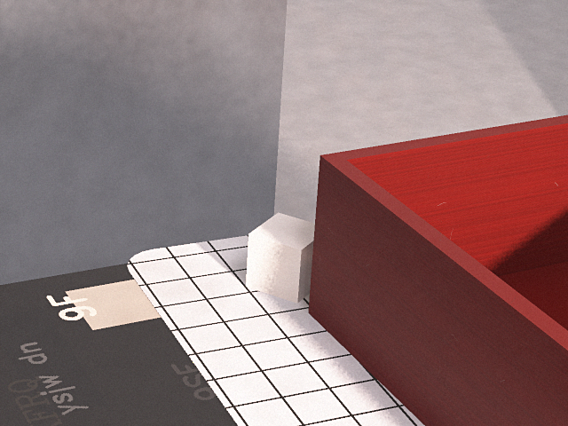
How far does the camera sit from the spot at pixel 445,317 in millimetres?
564 millimetres
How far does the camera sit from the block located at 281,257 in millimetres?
666 millimetres
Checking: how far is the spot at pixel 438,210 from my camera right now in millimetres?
664 millimetres
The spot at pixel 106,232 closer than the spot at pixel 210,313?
No
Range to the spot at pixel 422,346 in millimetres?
582 millimetres
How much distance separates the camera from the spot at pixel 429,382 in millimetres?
581 millimetres
